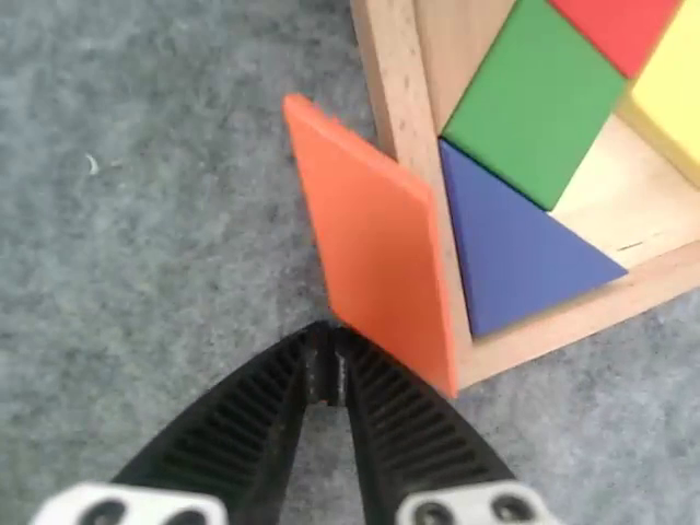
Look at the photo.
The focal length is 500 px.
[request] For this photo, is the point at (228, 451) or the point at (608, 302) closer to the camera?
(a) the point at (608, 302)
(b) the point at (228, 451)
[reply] (b) the point at (228, 451)
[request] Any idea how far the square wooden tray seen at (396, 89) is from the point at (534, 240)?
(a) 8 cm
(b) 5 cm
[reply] (b) 5 cm
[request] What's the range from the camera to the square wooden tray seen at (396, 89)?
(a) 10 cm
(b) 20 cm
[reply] (a) 10 cm
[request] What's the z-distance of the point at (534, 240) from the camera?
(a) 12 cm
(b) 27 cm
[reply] (a) 12 cm
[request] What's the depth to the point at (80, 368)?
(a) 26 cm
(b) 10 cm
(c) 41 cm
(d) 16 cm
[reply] (b) 10 cm
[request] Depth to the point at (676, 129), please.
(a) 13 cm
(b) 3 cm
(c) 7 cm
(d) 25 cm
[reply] (a) 13 cm
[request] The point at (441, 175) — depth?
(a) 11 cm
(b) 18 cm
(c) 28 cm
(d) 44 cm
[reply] (a) 11 cm
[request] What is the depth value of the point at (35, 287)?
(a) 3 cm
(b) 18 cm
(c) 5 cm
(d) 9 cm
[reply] (d) 9 cm
